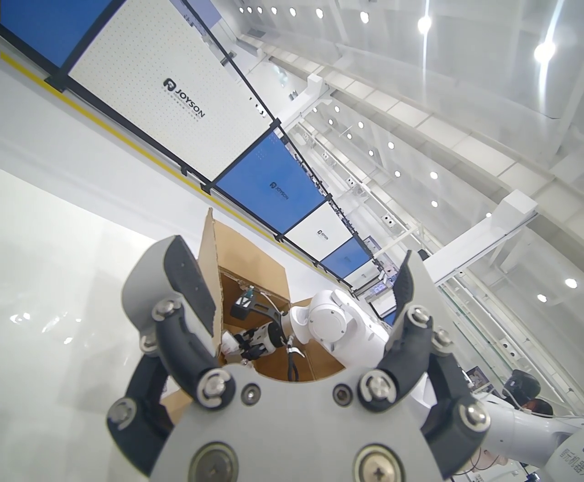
Which is nearer in depth, the box at 246,256 or the spot at pixel 184,166?
[A] the spot at pixel 184,166
[B] the box at 246,256
Answer: [B]
Which lies at a shorter distance from the camera: the spot at pixel 255,10 or the spot at pixel 136,390?
[A] the spot at pixel 255,10
[B] the spot at pixel 136,390
Answer: [B]
How far back from the lens is the spot at pixel 226,57?
[A] 1.83 m
[B] 1.09 m
Answer: [A]
Which has the larger distance to the camera, the spot at pixel 178,222 or the spot at pixel 89,304?
[A] the spot at pixel 89,304
[B] the spot at pixel 178,222
Answer: [B]
How far off is the spot at pixel 331,59 from whoever took this picture?
[A] 28.21 m
[B] 5.87 m
[C] 61.82 m
[D] 12.87 m
Answer: [B]
If you measured straight from the spot at pixel 89,304 to the spot at pixel 255,10 with a ruler, what would you get?
[A] 19.01 m
[B] 91.72 m
[C] 41.76 m
[D] 8.65 m
Answer: [D]
